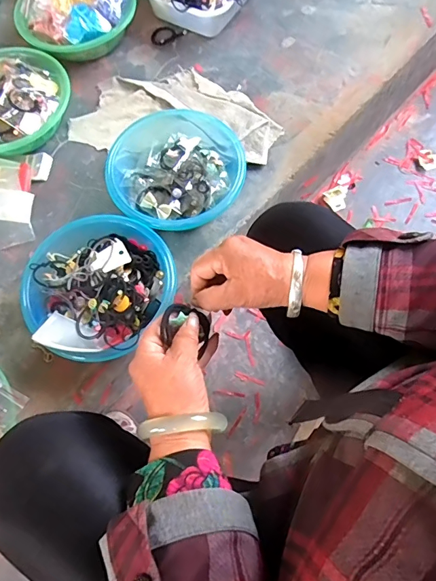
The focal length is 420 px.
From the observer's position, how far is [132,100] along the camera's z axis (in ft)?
2.772

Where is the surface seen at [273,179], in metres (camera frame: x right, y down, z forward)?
(0.100, -0.201, 0.767)

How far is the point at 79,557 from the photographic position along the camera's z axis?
1.059 ft

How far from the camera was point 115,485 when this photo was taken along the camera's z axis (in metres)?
0.343

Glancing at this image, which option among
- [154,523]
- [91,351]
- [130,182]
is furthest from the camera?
[130,182]

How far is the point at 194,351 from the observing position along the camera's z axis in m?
0.374

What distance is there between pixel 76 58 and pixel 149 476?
0.860 metres

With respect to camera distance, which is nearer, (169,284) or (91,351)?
(91,351)

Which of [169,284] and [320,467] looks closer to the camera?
[320,467]

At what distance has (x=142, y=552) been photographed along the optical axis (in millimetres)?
280

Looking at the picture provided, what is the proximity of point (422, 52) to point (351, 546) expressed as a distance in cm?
96.8

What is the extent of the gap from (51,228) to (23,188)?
0.285 feet

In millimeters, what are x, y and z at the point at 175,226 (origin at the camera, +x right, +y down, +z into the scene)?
(-65, -99, 653)

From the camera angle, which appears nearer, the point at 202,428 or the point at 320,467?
the point at 320,467

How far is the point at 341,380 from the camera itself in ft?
1.657

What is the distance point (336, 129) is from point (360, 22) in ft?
0.951

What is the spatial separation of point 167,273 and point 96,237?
5.28 inches

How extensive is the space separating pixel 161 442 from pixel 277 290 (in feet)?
0.524

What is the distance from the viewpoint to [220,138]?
774mm

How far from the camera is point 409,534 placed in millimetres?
186

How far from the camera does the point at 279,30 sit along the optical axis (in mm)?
907

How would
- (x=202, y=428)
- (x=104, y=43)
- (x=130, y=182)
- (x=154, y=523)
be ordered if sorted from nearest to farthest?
(x=154, y=523)
(x=202, y=428)
(x=130, y=182)
(x=104, y=43)

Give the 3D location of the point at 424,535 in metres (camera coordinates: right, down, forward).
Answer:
(0.088, 0.105, 0.181)
